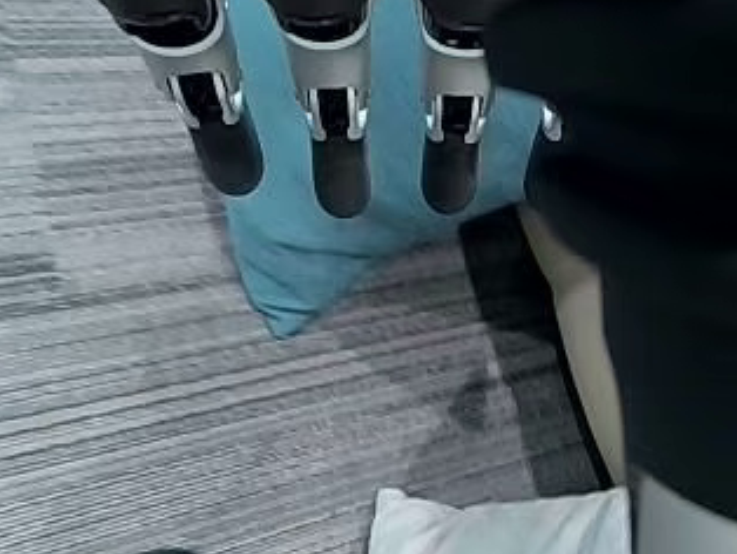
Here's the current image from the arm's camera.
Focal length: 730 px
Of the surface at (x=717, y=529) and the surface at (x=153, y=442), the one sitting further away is the surface at (x=153, y=442).
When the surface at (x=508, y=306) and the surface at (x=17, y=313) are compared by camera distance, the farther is the surface at (x=508, y=306).
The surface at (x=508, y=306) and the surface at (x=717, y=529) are 68 centimeters apart.
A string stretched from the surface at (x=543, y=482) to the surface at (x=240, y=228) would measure 36 centimeters.
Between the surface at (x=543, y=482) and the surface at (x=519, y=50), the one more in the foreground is the surface at (x=519, y=50).
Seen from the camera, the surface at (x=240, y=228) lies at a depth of 61 centimeters.
